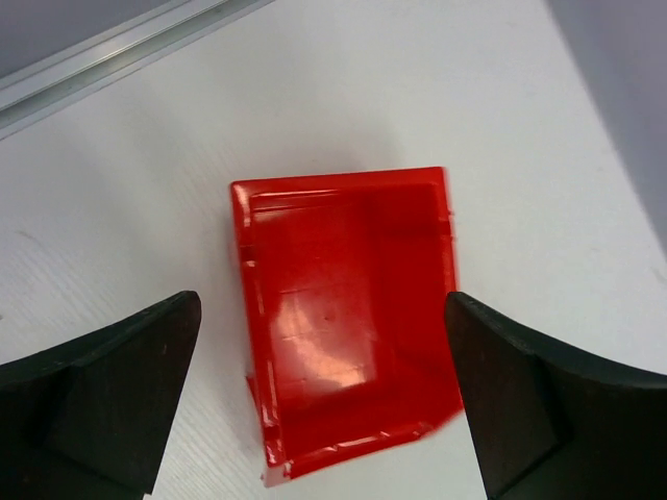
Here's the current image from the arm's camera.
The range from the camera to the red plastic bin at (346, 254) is 29 centimeters.
